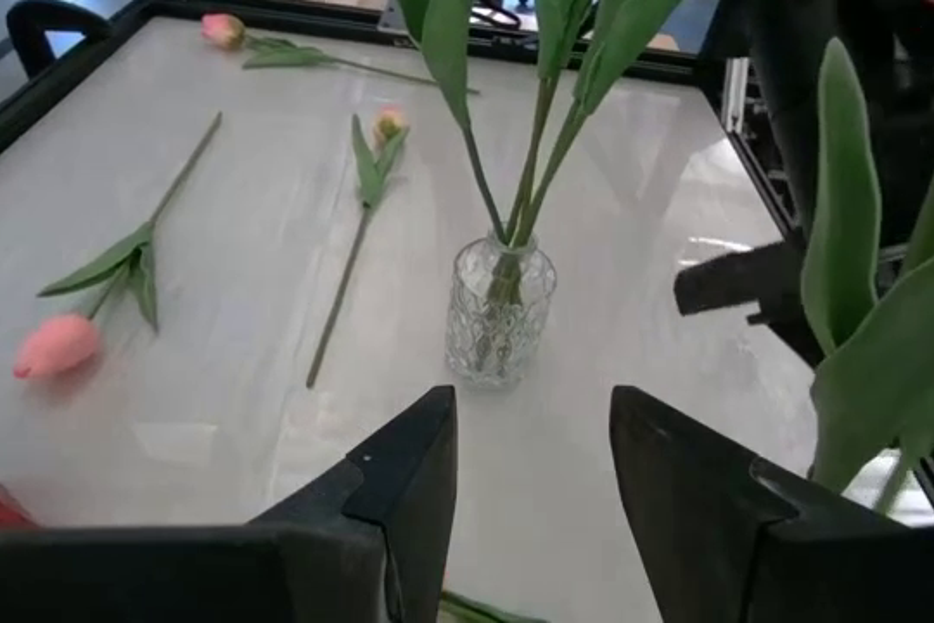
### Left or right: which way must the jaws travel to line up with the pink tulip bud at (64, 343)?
Left.

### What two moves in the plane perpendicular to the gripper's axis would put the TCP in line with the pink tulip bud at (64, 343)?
Left 25.9 cm and down 7.1 cm.

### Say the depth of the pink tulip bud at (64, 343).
32.8 cm.

